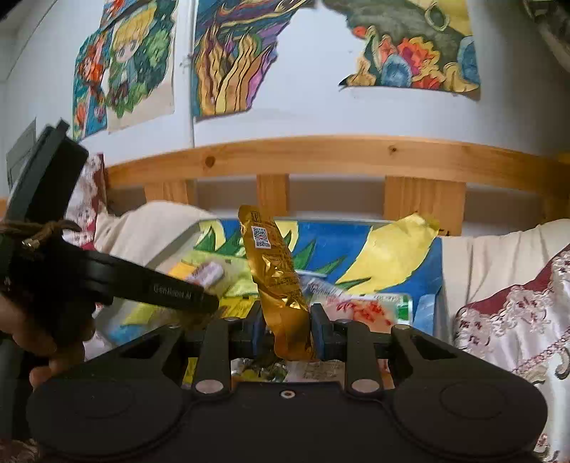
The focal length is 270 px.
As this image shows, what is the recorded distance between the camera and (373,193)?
356 mm

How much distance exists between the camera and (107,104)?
20.31 inches

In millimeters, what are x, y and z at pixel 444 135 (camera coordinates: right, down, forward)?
(242, -171, 336)

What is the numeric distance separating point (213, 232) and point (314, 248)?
0.558 feet

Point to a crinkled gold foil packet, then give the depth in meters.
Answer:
[276, 281], 0.136 meters

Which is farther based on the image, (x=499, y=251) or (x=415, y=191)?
(x=415, y=191)

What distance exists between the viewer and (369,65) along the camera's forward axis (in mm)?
337

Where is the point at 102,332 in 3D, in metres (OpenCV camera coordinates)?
(-0.220, 0.102, 0.247)

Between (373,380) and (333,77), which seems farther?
(333,77)

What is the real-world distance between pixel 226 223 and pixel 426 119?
35.7 cm

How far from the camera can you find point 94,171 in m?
0.458

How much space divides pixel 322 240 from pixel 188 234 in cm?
21.2

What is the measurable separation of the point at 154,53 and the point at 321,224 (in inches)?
21.55

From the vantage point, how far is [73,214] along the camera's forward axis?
390 millimetres

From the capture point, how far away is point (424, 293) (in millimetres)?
221

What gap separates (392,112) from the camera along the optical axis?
35.3 centimetres

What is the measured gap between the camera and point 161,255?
0.358 metres

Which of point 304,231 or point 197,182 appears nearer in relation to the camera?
point 304,231
